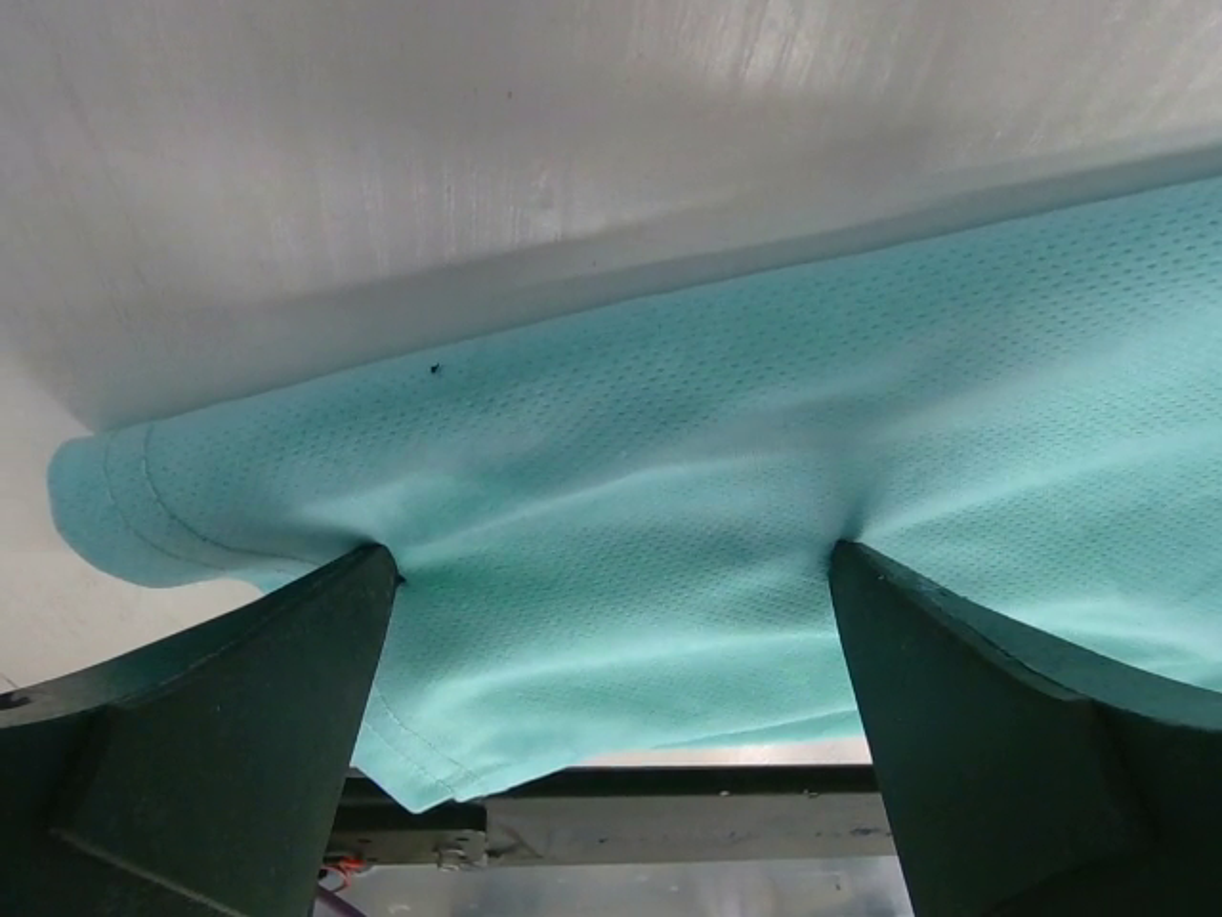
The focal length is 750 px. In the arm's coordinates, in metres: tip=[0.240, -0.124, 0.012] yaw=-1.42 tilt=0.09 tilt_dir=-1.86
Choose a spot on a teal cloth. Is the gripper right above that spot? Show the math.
Teal cloth: at (613, 495)
Where the gripper would land: (606, 556)
Error right in the image ≈ 0.001 m
Error up in the image ≈ 0.029 m
Image right, in the arm's axes = (cos(yaw), sin(yaw)) = (cos(-1.42), sin(-1.42)) = (0.150, -0.989)
Image up, in the arm's axes = (-sin(yaw), cos(yaw)) = (0.989, 0.150)
Move = error right * image right + error up * image up = 0.001 * (0.150, -0.989) + 0.029 * (0.989, 0.150) = (0.029, 0.003) m
Goal = tip + move = (0.240, -0.124) + (0.029, 0.003) = (0.269, -0.121) m
Distance to move = sqrt(0.029^2 + 0.003^2) = 0.029 m
Lined up (within 0.02 m)? 0.029 >= 0.02, so no
